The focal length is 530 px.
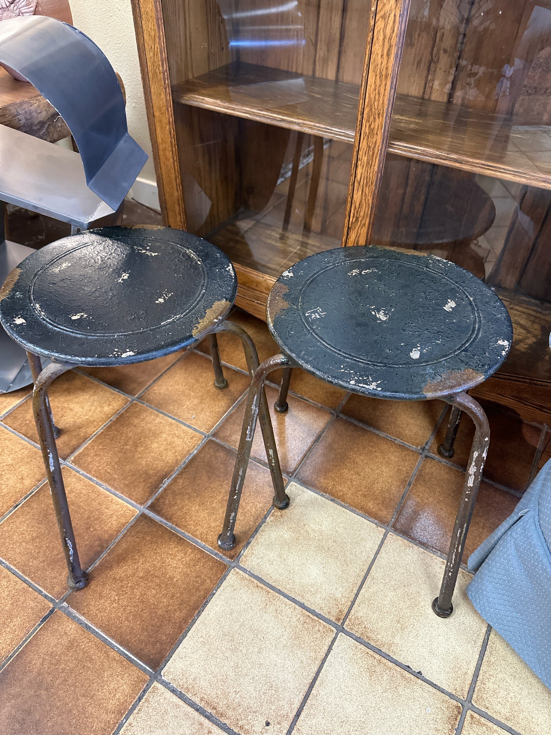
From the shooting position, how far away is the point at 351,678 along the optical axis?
3.37ft

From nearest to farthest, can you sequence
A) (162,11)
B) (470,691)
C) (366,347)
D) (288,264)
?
(366,347) → (470,691) → (162,11) → (288,264)

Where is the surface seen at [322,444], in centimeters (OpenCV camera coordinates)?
(13, 22, 146)

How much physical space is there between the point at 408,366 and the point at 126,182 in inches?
29.4

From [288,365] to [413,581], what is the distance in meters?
0.62

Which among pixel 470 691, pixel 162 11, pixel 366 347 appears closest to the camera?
pixel 366 347

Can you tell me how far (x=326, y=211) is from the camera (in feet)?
4.54

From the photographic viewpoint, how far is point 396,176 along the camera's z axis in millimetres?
1193

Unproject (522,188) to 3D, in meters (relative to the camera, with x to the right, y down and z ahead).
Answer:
(0.53, -0.38, 1.13)

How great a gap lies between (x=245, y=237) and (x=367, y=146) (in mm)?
519

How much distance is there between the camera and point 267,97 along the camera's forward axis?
1308 millimetres

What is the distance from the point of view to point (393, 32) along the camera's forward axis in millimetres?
1001

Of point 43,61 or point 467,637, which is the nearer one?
point 43,61

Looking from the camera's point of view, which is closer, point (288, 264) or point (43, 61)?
point (43, 61)

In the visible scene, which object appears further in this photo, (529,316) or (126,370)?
(126,370)

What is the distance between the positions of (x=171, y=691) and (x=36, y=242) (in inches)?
69.1

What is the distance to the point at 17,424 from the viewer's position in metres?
1.49

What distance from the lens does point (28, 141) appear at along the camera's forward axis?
1.37m

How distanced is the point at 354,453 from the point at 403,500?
18cm

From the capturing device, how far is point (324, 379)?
81 centimetres

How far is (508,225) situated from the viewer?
4.01 feet

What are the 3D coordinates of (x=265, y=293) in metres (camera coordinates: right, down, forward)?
(-0.03, -0.22, 1.56)

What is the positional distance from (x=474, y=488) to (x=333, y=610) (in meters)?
0.44
